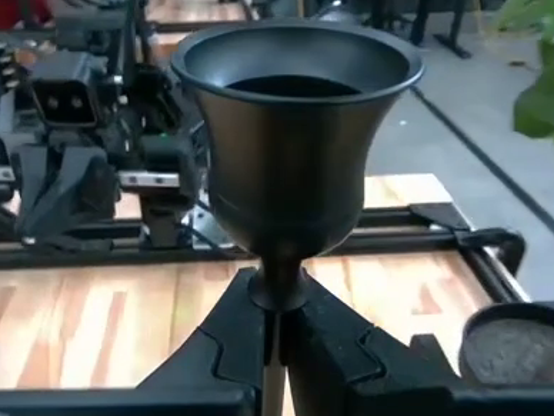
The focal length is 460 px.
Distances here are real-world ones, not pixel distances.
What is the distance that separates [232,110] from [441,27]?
501.0 cm

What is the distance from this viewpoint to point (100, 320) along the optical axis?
1.561ft

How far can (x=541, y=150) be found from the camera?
2.783 metres

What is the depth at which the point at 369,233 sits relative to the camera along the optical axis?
23.81 inches

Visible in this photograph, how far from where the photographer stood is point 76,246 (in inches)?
21.15

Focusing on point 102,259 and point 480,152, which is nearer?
point 102,259

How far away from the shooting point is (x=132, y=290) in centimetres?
51.4

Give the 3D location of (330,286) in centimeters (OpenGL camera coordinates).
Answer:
(5.9, -8.9, -53.5)

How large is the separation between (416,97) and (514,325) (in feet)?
10.732

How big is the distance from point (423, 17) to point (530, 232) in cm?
289.7

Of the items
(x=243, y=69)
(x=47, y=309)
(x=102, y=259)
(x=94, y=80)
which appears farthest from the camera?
(x=102, y=259)

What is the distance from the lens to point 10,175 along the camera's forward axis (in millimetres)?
345

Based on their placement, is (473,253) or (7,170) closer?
(7,170)

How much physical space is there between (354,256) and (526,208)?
2.018m

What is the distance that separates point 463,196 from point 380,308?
2019 mm

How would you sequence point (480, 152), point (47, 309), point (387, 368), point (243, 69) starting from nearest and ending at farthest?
1. point (387, 368)
2. point (243, 69)
3. point (47, 309)
4. point (480, 152)

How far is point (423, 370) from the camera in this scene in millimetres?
64

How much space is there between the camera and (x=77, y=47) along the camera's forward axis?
13.14 inches

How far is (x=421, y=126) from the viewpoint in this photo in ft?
9.914

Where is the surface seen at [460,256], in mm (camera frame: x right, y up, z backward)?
(223, -60, -589)

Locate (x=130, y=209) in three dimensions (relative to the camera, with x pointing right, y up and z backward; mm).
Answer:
(-202, -2, -628)

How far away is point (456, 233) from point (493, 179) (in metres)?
2.111

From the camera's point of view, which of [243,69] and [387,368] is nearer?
[387,368]
